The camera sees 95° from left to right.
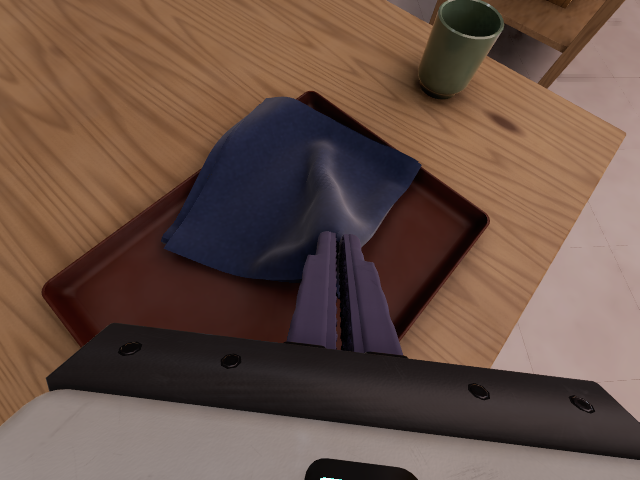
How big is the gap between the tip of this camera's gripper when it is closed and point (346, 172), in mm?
125

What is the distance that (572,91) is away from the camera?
56.33 inches

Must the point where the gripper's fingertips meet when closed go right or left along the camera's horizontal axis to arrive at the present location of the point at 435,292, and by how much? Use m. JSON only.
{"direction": "right", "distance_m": 0.085}

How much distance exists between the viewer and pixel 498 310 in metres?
0.27

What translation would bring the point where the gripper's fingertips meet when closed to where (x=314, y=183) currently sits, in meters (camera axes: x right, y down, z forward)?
(-0.017, -0.059, 0.067)

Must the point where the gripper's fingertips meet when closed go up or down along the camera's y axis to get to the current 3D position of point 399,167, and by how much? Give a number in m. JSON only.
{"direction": "up", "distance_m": 0.080}

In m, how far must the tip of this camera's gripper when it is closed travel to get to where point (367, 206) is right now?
0.09

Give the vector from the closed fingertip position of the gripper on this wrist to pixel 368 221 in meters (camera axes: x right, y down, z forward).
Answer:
(0.031, -0.023, 0.055)

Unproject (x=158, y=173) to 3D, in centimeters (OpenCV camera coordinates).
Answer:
(-16.8, -6.9, 30.4)

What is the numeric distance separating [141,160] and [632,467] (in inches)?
14.81

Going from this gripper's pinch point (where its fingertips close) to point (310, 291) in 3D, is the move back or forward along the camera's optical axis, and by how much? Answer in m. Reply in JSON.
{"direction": "back", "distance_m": 0.084}

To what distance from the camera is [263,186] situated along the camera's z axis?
295mm

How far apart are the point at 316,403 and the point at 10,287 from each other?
32.8cm

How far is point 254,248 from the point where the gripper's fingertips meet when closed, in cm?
9.3

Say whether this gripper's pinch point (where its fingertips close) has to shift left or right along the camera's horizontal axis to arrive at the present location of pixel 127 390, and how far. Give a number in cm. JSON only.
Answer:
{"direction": "left", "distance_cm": 5.1}

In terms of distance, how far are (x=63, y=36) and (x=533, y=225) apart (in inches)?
23.87

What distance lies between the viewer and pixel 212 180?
283 mm

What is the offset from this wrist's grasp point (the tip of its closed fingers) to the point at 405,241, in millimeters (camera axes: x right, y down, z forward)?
(70, -5, 76)

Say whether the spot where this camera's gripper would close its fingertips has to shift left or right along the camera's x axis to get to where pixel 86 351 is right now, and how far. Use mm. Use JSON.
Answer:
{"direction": "left", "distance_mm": 66}

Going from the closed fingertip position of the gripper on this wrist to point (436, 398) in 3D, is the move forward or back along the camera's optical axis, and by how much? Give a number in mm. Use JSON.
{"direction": "back", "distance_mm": 142}
